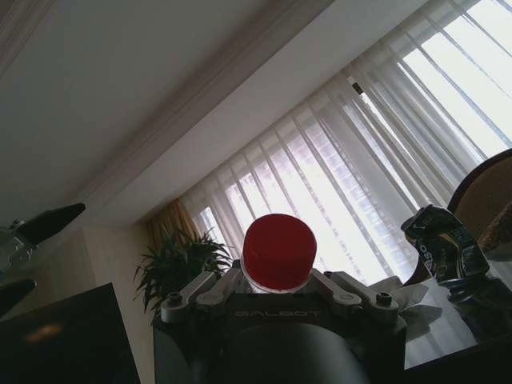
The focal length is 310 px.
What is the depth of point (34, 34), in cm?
146.1
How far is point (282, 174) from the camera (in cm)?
280.3
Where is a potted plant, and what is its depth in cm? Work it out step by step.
Location: (170, 267)
Edge pixels: (140, 281), (211, 240)
Span in pixels = √((211 − 140)² + (281 − 240)²) = 82 px
True span ≈ 59.4 cm
Depth = focal length × true span / span in pixels = 310 × 59.4 / 82 = 224.6 cm
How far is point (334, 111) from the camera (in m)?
2.642
